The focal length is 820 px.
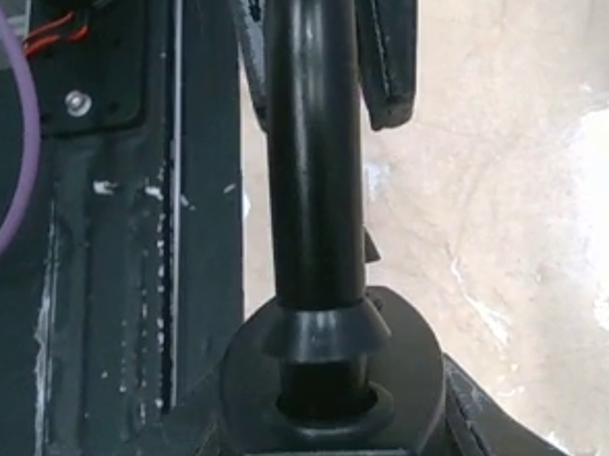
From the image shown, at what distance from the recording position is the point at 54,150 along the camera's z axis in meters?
0.45

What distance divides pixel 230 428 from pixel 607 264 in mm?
317

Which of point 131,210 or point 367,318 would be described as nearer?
point 367,318

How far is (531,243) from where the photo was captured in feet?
1.23

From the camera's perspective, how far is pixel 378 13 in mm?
98

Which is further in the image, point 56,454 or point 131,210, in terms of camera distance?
point 131,210

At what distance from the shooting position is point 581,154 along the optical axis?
38.3 cm

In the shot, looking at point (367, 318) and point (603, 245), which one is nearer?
point (367, 318)

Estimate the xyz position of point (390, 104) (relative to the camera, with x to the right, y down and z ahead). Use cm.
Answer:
(1.1, -1.6, 10.6)

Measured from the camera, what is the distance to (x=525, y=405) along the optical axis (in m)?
0.35

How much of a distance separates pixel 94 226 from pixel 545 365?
0.24m

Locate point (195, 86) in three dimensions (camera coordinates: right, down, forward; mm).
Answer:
(-59, -77, 453)

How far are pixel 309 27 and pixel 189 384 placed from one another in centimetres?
33.5

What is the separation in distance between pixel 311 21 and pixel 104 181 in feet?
1.23

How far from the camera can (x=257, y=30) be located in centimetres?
9.7

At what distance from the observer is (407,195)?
39.9cm

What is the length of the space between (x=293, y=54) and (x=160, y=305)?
0.34m

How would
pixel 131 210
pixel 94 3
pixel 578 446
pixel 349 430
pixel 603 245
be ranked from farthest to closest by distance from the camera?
pixel 94 3 > pixel 131 210 > pixel 603 245 > pixel 578 446 > pixel 349 430

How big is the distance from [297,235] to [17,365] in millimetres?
368

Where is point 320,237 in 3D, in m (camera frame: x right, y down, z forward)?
(0.002, 0.001, 0.082)

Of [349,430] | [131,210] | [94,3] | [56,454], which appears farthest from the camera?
[94,3]

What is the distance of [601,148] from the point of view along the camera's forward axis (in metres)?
0.38

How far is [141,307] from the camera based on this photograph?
413 mm
